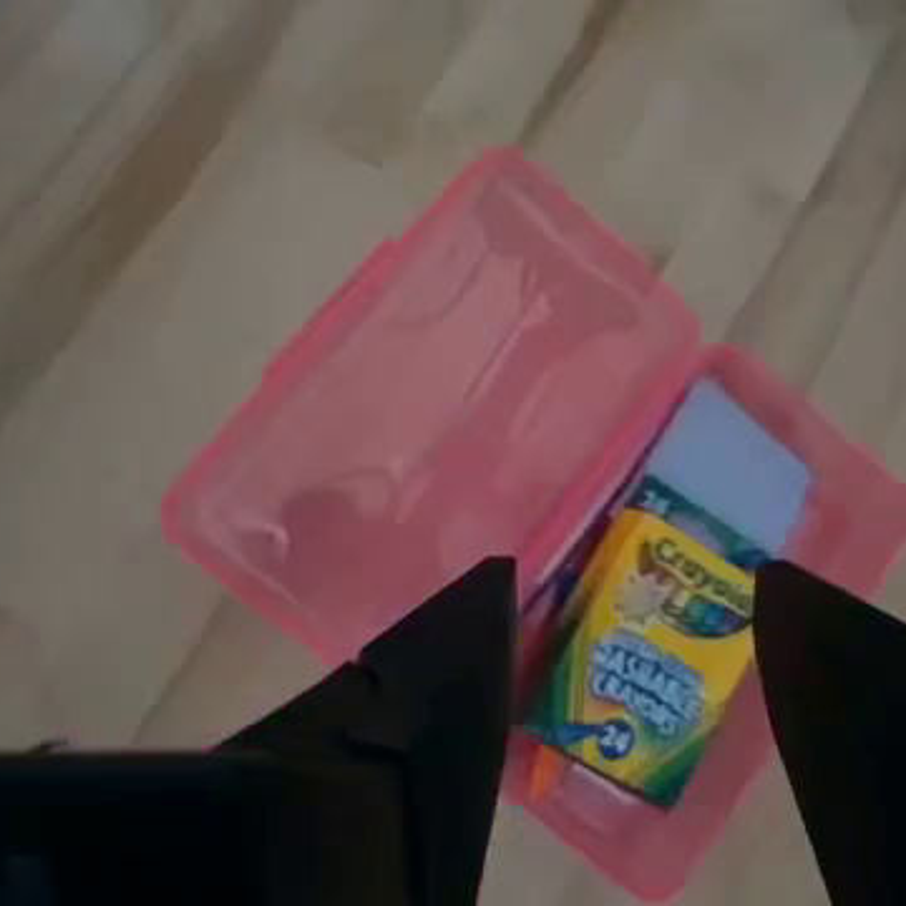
The way the pale notepad at (731, 471) must go, vertically in the frame, to land at the yellow-green crayon box at (655, 660) is down.
to get centred horizontally in the frame, the yellow-green crayon box at (655, 660) needs to go left.
Answer: to be horizontally centred in the photo, the pale notepad at (731, 471) moves left.
